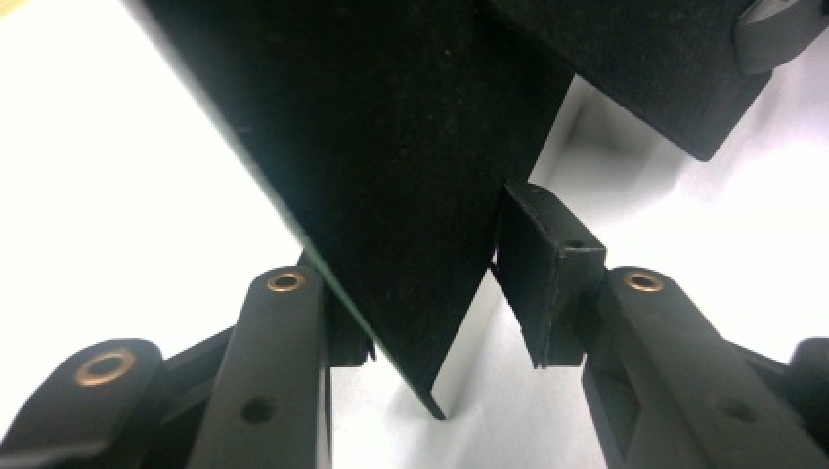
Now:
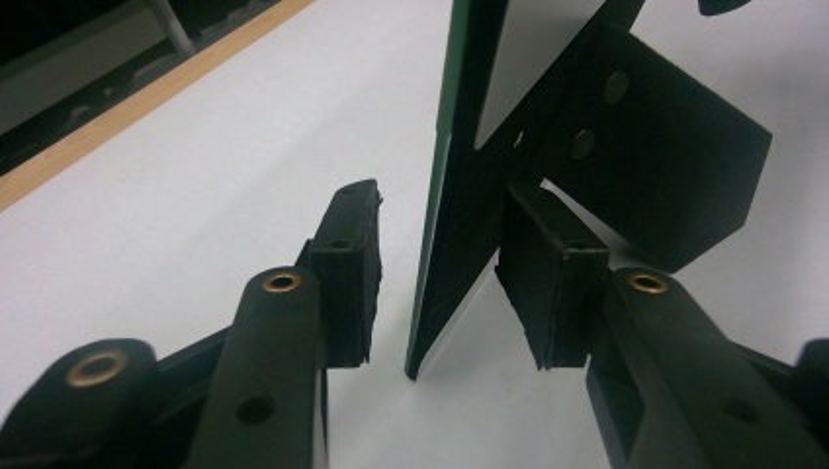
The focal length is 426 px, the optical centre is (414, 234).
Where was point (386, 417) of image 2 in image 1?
hidden
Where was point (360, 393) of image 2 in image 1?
hidden
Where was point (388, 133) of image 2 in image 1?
hidden
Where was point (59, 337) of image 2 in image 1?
out of view
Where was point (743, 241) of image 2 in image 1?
[727, 165]
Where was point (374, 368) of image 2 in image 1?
hidden
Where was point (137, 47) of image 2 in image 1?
out of view
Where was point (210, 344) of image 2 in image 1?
on the gripper
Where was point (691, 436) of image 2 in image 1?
on the gripper
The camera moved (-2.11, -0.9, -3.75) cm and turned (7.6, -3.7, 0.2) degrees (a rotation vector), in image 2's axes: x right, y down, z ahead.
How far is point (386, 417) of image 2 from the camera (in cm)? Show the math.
In image 1: hidden, so can't triangulate
Depth by eye ≈ 16.2 cm
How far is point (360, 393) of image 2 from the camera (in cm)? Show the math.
In image 1: hidden, so can't triangulate
Depth by eye ≈ 16.9 cm
